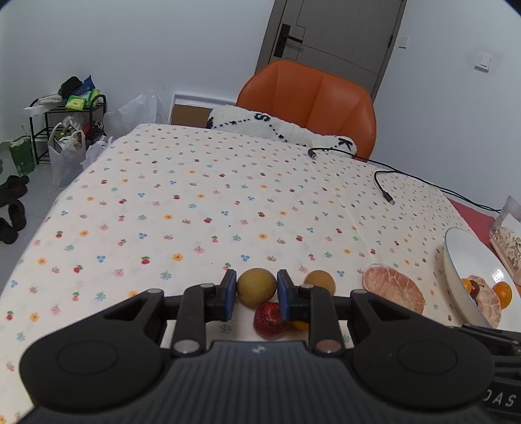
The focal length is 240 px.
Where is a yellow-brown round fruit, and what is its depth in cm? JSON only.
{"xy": [257, 283], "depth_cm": 14.9}
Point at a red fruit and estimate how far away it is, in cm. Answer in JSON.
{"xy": [268, 324], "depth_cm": 13.9}
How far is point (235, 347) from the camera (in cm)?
5.9
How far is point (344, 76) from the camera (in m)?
1.38
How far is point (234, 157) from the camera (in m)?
0.34
